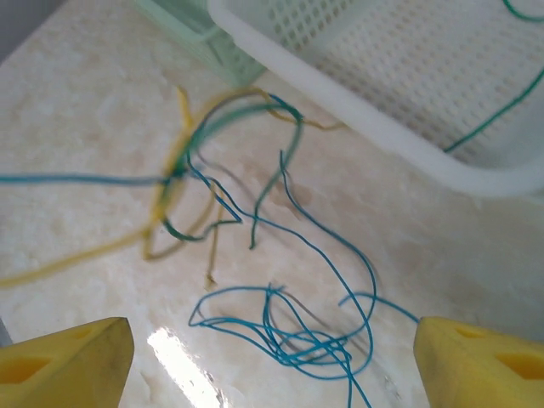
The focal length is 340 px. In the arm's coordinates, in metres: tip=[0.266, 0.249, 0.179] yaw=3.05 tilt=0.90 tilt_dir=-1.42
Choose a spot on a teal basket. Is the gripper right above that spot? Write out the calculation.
Teal basket: at (229, 57)
Going straight down, the gripper lands at: (339, 345)
Error right in the image ≈ -0.073 m
Error up in the image ≈ 0.243 m
Image right, in the arm's axes = (cos(yaw), sin(yaw)) = (cos(3.05), sin(3.05)) = (-0.996, 0.091)
Image up, in the arm's axes = (-sin(yaw), cos(yaw)) = (-0.091, -0.996)
Move = error right · image right + error up · image up = -0.073 · (-0.996, 0.091) + 0.243 · (-0.091, -0.996) = (0.051, -0.249) m
Goal = tip + move = (0.266, 0.249) + (0.051, -0.249) = (0.317, 0.000) m
Length of the move = √(0.051² + (-0.249)²) = 0.254 m
Lined up (within 0.02 m)? 0.254 ≥ 0.02, so no
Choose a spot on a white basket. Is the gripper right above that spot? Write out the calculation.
White basket: at (412, 72)
Going straight down, the gripper lands at: (339, 345)
Error right in the image ≈ 0.084 m
Error up in the image ≈ 0.222 m
Image right, in the arm's axes = (cos(yaw), sin(yaw)) = (cos(3.05), sin(3.05)) = (-0.996, 0.091)
Image up, in the arm's axes = (-sin(yaw), cos(yaw)) = (-0.091, -0.996)
Move = error right · image right + error up · image up = 0.084 · (-0.996, 0.091) + 0.222 · (-0.091, -0.996) = (-0.104, -0.213) m
Goal = tip + move = (0.266, 0.249) + (-0.104, -0.213) = (0.162, 0.036) m
Length of the move = √((-0.104)² + (-0.213)²) = 0.237 m
Lined up (within 0.02 m)? 0.237 ≥ 0.02, so no
